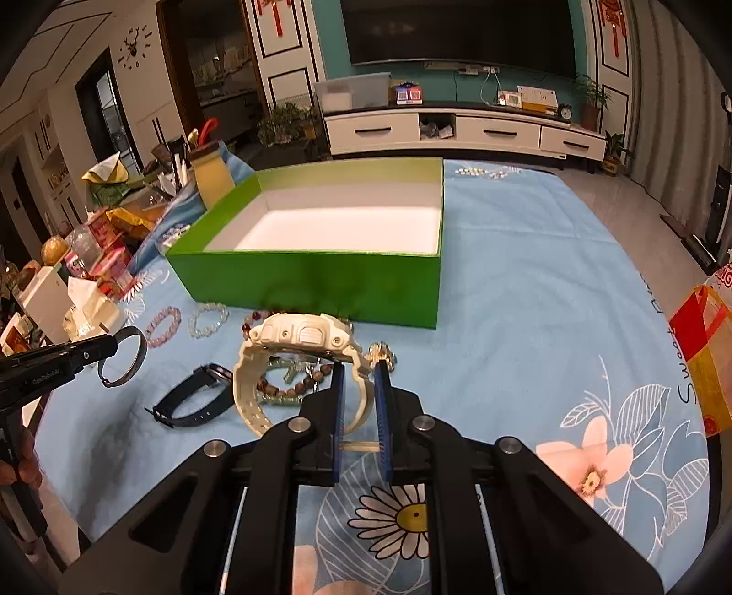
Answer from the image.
Find the distance between the worktop near (526, 284) and the camera. Use m. A rough figure will do. Just the number.
=> 0.24
For the log: distance between pixel (238, 271) and the worktop near (526, 284) in m? A rough figure will do. Just the number.
=> 0.27
distance from camera to the white watch near (298, 337) in m? A rough figure will do. Just the number.
=> 0.11
Is the gap between the camera and the empty green box near (320, 279) smaller than 0.1 m?
=> no
Looking at this photo, what's the depth of pixel (238, 271) in m? A rough figure will do. Just the number.
=> 0.23
i need the depth for pixel (549, 347)
Use m. A rough figure will do. Just the number.
=> 0.19
Pixel (554, 100) — depth in m? A rough figure will do. Just the number.
=> 1.31
How far does pixel (269, 228) sit from the white watch near (298, 337) in m? A rough figure will do. Just the number.
=> 0.32
